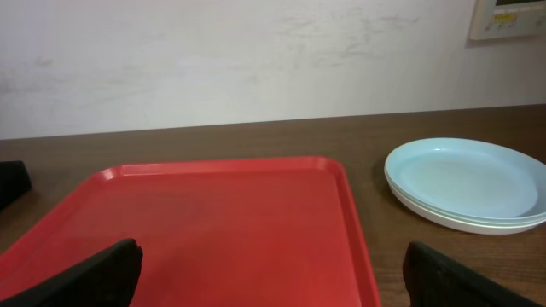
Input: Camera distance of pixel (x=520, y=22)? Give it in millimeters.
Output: That's 530mm.
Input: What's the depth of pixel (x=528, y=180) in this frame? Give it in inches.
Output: Around 14.2in.
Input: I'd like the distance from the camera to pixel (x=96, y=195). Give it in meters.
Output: Approximately 0.438m.
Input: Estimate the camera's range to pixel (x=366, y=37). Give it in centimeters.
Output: Maybe 54.8cm.
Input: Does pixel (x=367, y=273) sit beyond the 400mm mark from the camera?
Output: no
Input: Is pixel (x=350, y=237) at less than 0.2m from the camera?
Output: no
